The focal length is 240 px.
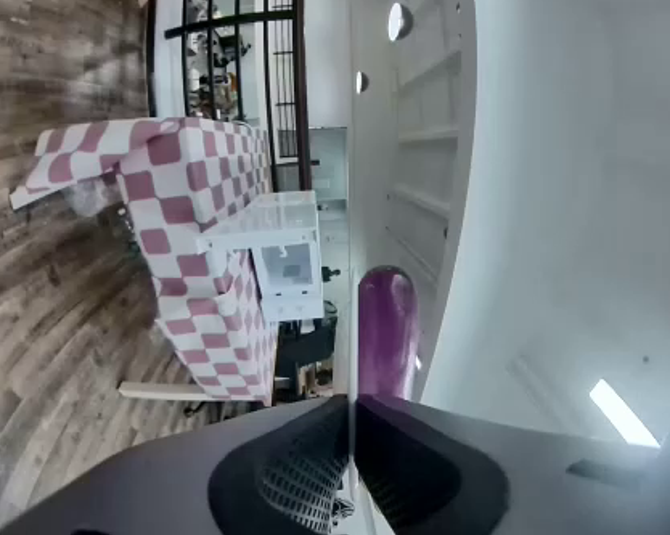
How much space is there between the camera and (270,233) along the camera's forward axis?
48.4cm

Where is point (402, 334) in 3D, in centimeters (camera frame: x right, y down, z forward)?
(4.0, 4.0, 13.6)

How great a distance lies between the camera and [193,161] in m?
0.478

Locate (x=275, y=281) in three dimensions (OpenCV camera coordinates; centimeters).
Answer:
(-23.9, 5.7, 95.8)

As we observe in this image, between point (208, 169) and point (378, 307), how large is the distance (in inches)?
23.79

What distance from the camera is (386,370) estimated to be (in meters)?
0.135

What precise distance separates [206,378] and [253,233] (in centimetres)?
64.8

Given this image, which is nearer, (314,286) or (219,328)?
(219,328)

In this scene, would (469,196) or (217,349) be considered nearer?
(217,349)

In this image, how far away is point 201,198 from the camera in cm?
51.9

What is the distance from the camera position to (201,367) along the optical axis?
0.759 metres

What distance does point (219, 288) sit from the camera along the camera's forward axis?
622mm

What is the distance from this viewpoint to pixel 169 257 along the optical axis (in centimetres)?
57.0

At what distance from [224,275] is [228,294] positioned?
5.8cm

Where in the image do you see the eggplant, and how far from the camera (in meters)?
(386, 334), 0.136 meters

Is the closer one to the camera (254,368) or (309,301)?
(254,368)

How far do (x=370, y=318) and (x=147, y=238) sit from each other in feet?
2.147

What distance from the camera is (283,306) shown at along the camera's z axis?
94.0 centimetres
